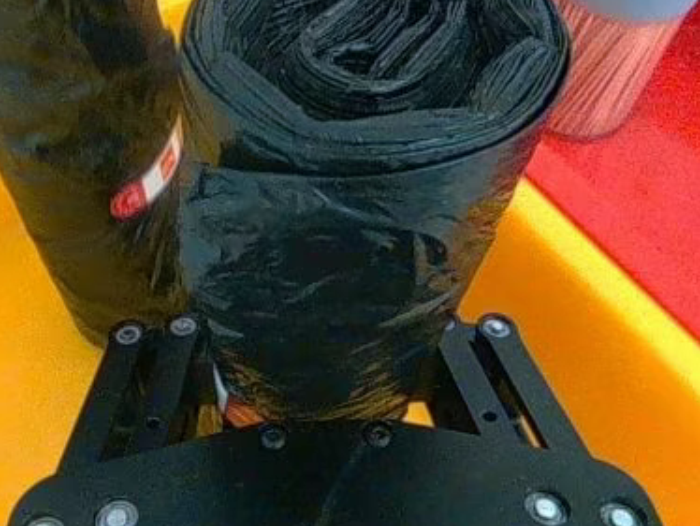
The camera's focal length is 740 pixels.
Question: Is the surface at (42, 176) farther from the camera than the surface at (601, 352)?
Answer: no

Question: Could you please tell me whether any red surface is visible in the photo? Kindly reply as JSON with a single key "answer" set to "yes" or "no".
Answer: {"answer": "yes"}

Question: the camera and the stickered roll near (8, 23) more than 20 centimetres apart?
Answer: no

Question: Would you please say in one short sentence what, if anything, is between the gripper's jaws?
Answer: A roll of shiny black plastic is between the gripper's jaws.

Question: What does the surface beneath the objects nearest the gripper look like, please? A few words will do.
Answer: A bright yellow-orange surface

